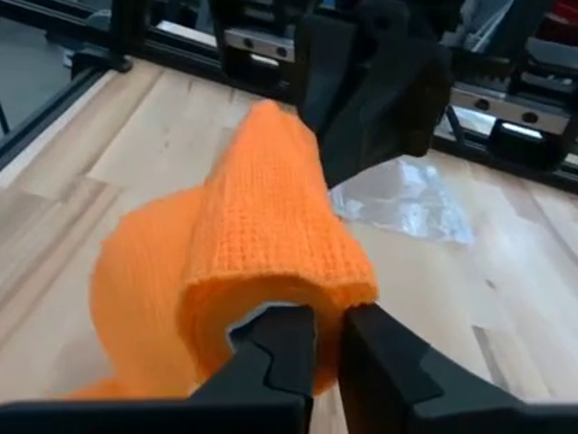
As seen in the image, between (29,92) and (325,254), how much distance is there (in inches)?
89.55

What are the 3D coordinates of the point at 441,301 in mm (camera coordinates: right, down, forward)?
(120, 66, 362)

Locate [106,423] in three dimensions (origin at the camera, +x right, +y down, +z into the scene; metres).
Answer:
(-0.014, 0.015, 0.034)

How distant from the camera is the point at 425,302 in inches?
13.94

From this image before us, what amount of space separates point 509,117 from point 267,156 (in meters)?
0.132

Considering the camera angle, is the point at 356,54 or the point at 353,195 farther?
the point at 353,195

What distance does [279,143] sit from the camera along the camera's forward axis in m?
0.131

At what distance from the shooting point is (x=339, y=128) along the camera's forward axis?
186mm

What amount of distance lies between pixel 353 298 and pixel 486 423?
0.049m

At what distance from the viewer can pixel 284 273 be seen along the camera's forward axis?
0.086 metres

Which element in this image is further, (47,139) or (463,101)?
(47,139)

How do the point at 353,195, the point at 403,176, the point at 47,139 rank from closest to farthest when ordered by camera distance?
1. the point at 47,139
2. the point at 353,195
3. the point at 403,176

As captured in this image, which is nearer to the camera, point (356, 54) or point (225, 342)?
point (225, 342)

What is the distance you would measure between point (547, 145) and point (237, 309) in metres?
0.179

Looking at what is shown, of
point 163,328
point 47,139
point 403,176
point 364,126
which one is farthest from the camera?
point 403,176

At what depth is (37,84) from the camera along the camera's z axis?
6.748ft

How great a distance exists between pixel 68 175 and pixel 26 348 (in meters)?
0.155

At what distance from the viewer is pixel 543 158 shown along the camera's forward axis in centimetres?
21.2

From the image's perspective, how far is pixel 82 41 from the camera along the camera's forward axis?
0.542 metres

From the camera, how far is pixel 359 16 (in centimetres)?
20.4

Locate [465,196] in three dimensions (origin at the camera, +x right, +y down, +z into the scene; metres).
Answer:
(0.203, -0.024, 0.533)

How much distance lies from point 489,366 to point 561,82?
0.207m

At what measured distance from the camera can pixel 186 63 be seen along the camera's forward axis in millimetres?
564
